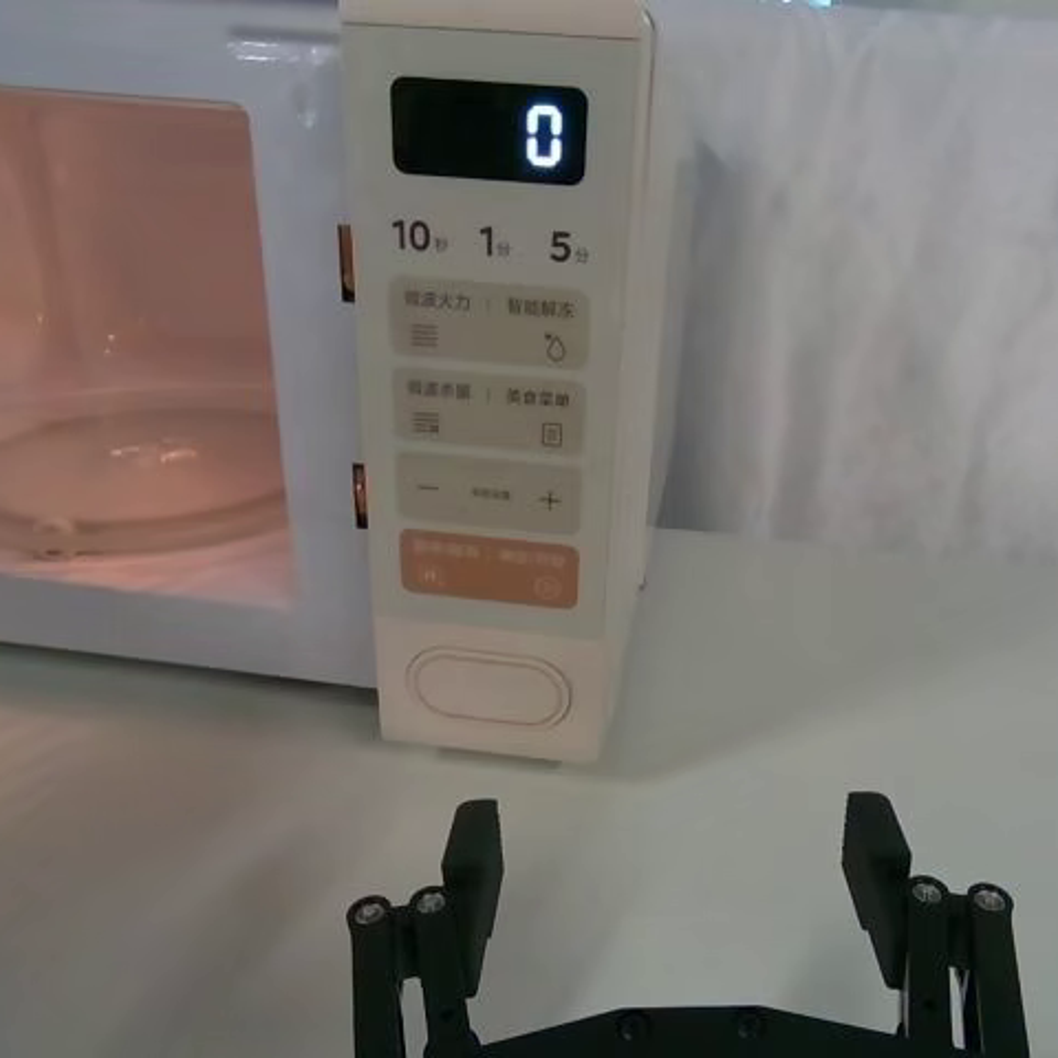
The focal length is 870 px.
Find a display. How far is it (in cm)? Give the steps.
Pixel: (549, 135)
Opposite edges: (393, 125), (584, 136)
Apparent size = √((584 - 393)² + (136 - 125)²) = 191 px
Physical size ≈ 5.1 cm
Depth = focal length × physical size / apparent size = 870 × 5.1 / 191 = 23.2 cm
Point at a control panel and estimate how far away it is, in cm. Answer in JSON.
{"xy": [492, 684], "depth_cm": 29.8}
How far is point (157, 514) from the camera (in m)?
0.374
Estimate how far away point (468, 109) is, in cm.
22.6
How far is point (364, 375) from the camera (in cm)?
25.8
